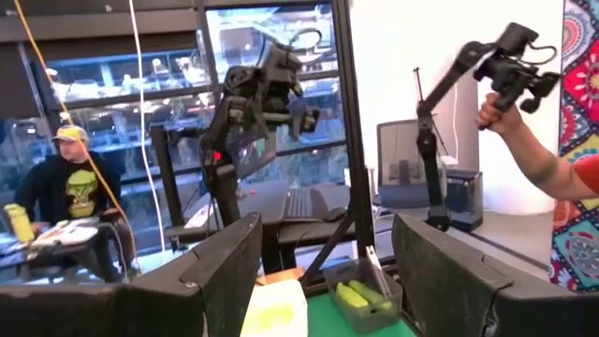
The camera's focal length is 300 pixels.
Operator: Along the optical axis, what's the offset from the spot at [395, 315] to the spot at [309, 74]? Answer in m.
Robot: about 2.71 m
Operator: Estimate the camera's range to the spot at [125, 181]. Answer in m.
Robot: about 3.07 m
Operator: The spot at [116, 155] is how far from the camera? Answer in m.
Robot: about 3.02 m
